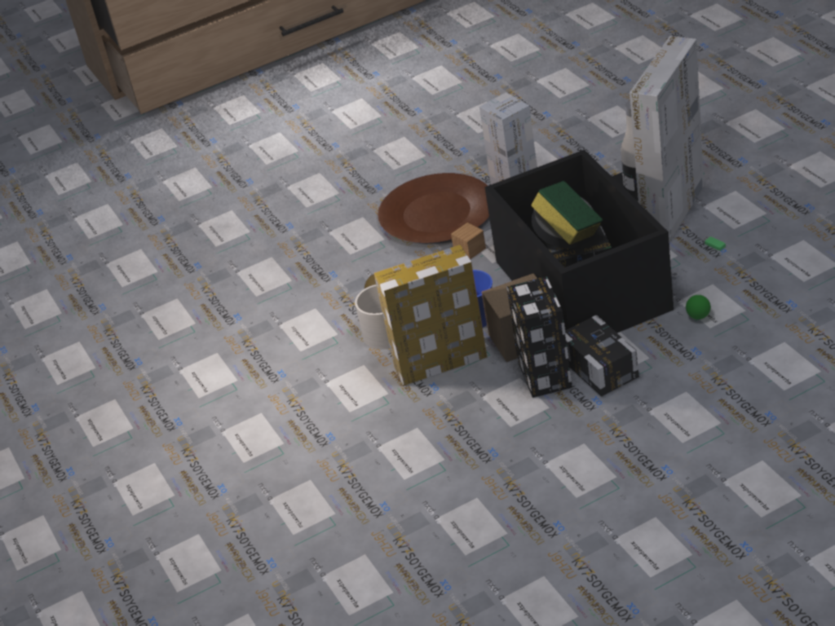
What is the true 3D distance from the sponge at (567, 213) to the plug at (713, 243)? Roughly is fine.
1 ft.
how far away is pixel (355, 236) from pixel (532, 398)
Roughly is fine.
2 ft.
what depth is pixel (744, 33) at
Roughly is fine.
11 ft.
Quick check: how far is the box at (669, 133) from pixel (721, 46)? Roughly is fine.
2 ft.
